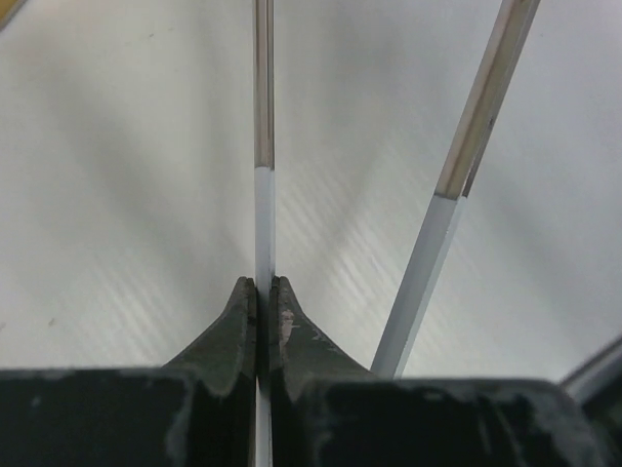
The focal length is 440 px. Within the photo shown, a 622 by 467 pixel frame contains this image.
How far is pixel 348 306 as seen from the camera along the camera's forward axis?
200 mm

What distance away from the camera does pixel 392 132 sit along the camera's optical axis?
0.199 m

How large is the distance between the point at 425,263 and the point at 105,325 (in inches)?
5.64

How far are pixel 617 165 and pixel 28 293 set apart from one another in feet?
0.891

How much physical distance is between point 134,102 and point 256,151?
5.5 cm

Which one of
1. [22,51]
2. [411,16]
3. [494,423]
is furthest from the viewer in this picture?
[411,16]

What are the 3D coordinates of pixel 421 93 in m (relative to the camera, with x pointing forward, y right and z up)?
(0.200, 0.048, 0.062)

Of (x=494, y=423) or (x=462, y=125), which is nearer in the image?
(x=494, y=423)

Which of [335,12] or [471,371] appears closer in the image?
[335,12]

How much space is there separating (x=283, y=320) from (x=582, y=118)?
0.188 meters

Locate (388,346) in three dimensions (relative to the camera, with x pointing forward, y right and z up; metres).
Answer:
(0.204, 0.035, -0.051)

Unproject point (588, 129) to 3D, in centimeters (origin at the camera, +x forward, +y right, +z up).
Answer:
(21.6, 12.8, 4.8)

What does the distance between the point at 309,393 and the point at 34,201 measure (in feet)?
0.592

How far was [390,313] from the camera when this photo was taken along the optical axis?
0.203 meters

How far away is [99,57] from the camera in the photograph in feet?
0.574

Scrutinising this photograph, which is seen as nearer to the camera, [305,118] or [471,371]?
[305,118]

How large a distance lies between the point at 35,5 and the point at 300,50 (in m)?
0.111

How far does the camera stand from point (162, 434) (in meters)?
0.030

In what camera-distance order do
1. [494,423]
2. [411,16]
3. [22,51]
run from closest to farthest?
1. [494,423]
2. [22,51]
3. [411,16]

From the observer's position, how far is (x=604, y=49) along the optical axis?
0.215m

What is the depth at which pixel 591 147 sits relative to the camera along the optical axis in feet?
0.711

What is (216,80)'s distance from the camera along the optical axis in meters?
0.184

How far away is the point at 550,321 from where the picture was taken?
0.218 metres
